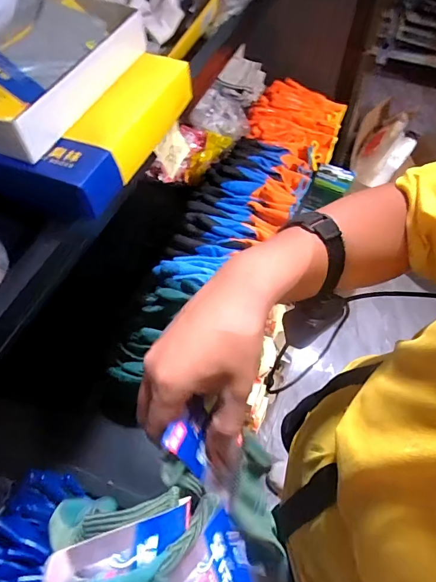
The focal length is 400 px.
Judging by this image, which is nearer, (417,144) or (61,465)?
(61,465)

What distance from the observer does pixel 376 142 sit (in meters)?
1.634

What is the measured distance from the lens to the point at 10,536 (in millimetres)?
574

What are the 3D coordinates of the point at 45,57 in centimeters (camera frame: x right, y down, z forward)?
(-24.4, -33.3, 57.1)

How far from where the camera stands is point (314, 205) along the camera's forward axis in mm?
1298

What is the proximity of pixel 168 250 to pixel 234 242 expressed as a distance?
14.4 cm

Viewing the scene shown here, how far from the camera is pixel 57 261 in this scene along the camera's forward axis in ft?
1.722

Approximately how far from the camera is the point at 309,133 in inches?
43.33

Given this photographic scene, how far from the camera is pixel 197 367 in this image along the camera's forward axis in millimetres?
264

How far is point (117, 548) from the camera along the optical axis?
7.99 inches

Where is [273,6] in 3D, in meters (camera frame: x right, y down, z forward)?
(0.150, -0.759, 1.034)

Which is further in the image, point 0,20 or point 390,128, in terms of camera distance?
point 390,128

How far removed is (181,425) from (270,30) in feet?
4.100

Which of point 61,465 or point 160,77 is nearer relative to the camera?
point 160,77

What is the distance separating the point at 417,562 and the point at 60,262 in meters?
0.482

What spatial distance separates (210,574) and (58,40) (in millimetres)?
653

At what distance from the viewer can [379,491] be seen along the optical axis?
0.298m

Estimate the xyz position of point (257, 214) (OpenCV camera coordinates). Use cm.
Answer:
(9.6, -18.2, 93.6)

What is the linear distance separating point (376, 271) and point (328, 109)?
3.152ft

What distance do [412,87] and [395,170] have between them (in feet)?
3.533

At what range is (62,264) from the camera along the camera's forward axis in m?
0.530

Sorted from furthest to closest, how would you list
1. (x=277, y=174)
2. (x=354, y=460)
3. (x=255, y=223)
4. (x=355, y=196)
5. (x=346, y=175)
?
(x=346, y=175) → (x=277, y=174) → (x=255, y=223) → (x=355, y=196) → (x=354, y=460)

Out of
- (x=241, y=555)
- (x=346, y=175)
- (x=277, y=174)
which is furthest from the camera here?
(x=346, y=175)
